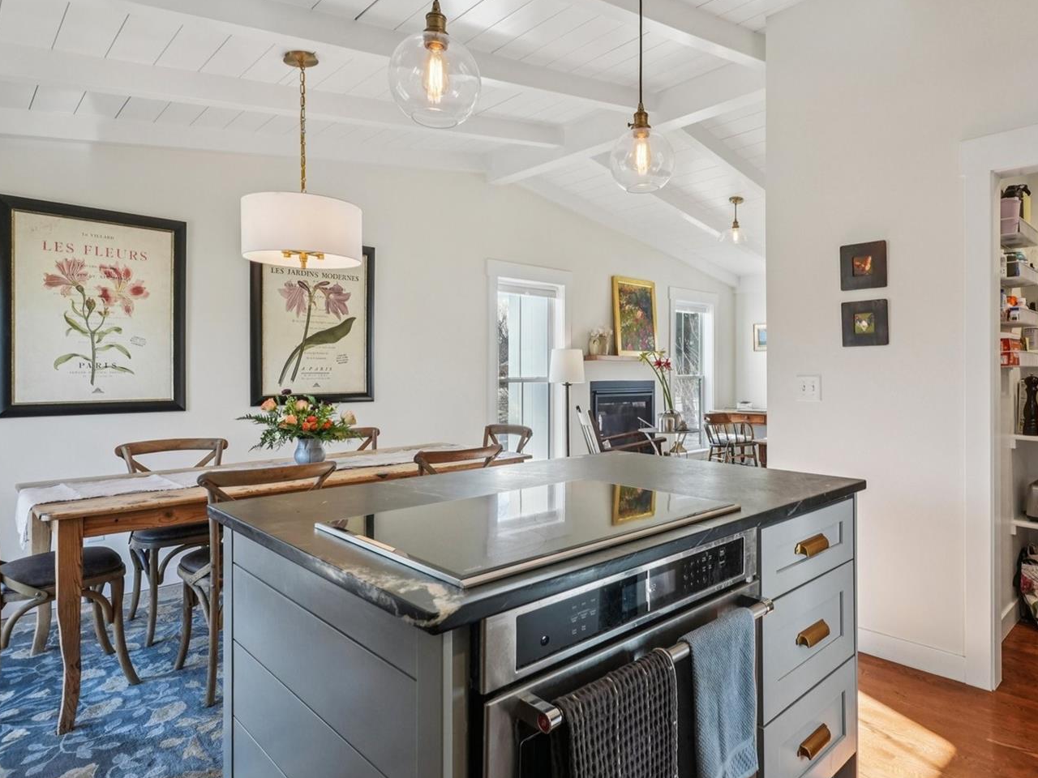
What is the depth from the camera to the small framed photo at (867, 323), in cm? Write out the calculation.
Opposite edges: (841, 323), (889, 323)
Actual size across the line of sight ≈ 21.1 cm
Size in pixels = 889 − 841 = 48 px
Focal length ≈ 580 px
Distance from the camera = focal length × actual size / size in pixels = 580 × 21.1 / 48 = 255.0 cm
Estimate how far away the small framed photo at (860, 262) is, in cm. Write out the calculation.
Opposite edges: (863, 242), (863, 289)
Actual size across the line of sight ≈ 21.7 cm
Size in pixels = 289 − 242 = 47 px
Distance from the camera = focal length × actual size / size in pixels = 580 × 21.7 / 47 = 267.8 cm
